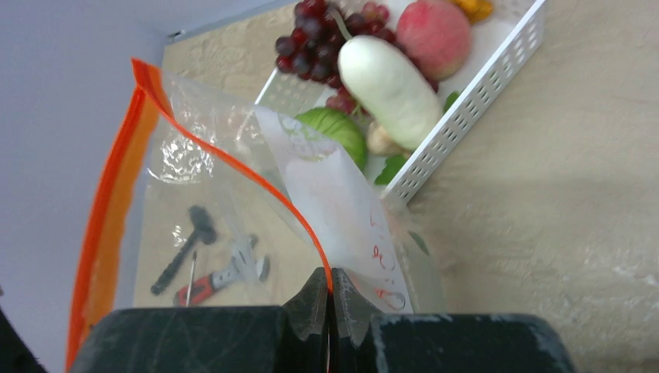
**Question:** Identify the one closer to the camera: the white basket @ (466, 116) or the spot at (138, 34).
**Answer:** the white basket @ (466, 116)

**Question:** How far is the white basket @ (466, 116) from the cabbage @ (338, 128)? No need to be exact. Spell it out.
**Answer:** twelve centimetres

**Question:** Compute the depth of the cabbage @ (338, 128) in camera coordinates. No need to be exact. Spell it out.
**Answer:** thirty-five centimetres

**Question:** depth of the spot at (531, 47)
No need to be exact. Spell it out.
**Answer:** thirty centimetres

